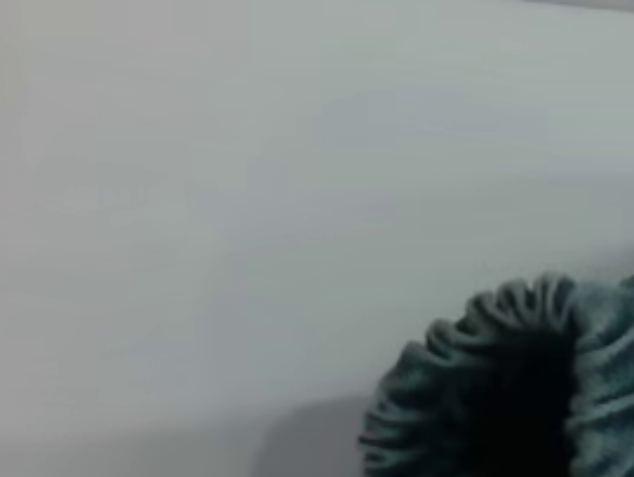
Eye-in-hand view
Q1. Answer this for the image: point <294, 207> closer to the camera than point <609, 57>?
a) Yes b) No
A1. a) Yes

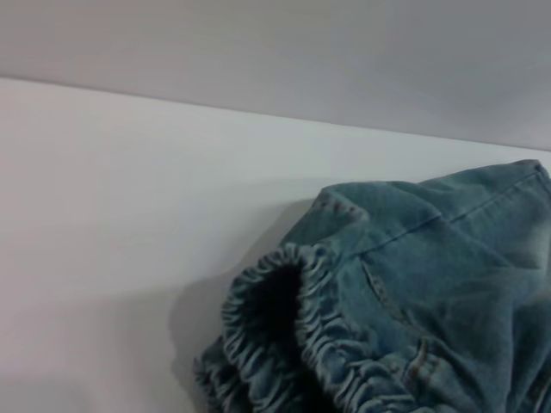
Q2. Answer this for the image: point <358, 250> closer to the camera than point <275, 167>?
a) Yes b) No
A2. a) Yes

